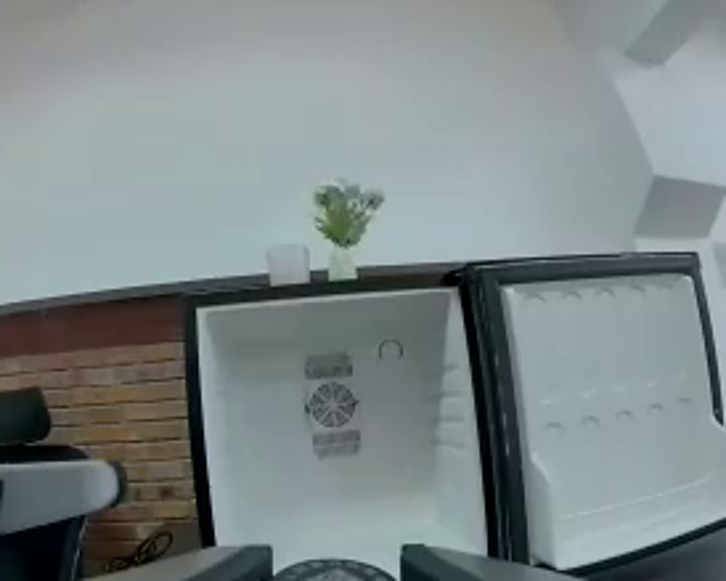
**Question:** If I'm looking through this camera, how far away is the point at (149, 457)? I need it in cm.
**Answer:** The camera is 100.7 cm from the point at (149, 457).

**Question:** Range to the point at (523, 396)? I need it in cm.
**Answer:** Approximately 50.1 cm.

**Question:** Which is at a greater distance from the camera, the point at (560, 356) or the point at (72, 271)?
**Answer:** The point at (72, 271) is deeper.

